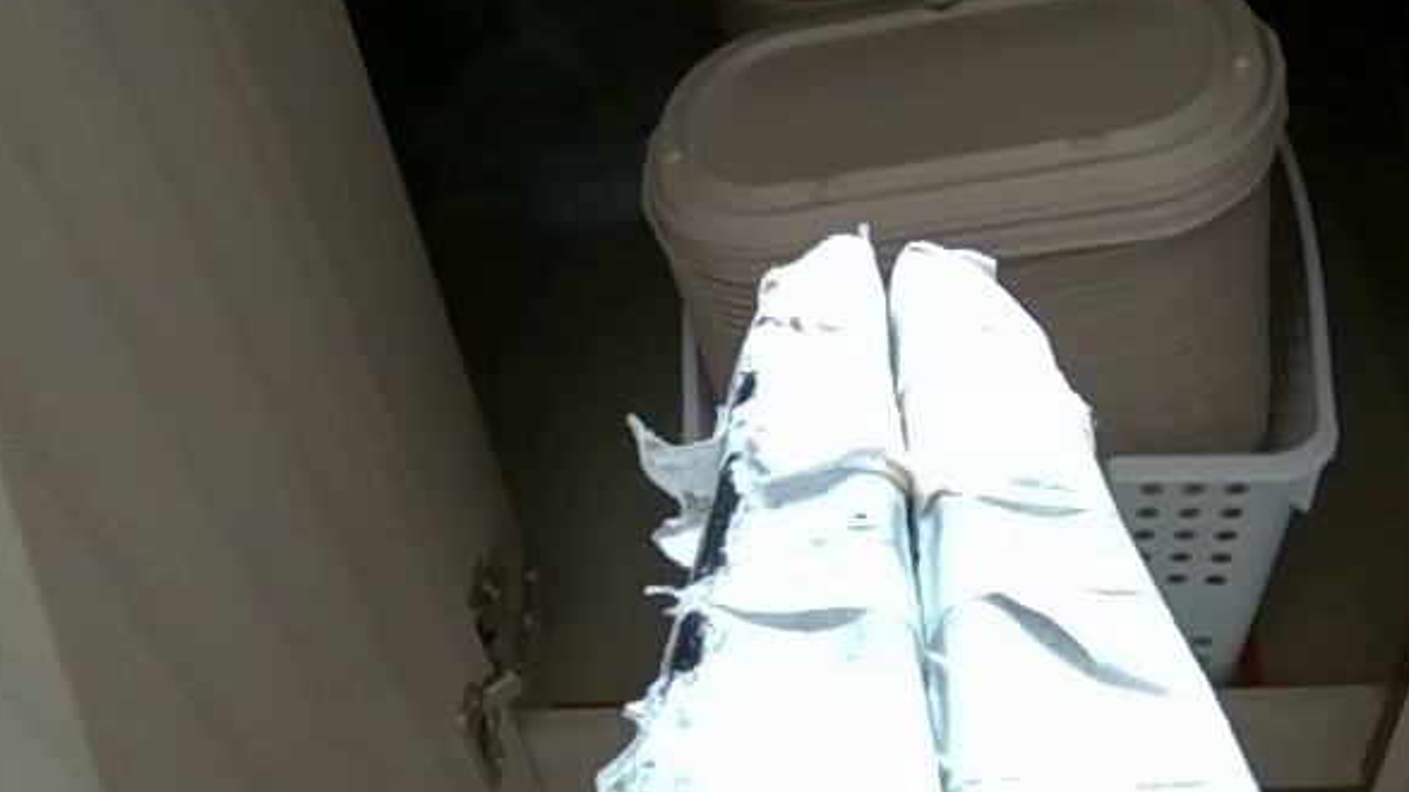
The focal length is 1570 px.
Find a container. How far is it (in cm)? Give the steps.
Location: (1033, 118)
Opposite edges: (647, 185), (1270, 216)
Apparent span = √((1270 − 647)² + (216 − 185)²) = 624 px
Real span ≈ 23.2 cm
Distance from the camera = focal length × real span ÷ apparent span = 1570 × 23.2 ÷ 624 = 58.4 cm
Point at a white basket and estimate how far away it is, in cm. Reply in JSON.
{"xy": [1203, 502], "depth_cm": 62.3}
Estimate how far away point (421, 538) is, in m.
0.612
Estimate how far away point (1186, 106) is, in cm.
54.4
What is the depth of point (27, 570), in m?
0.357
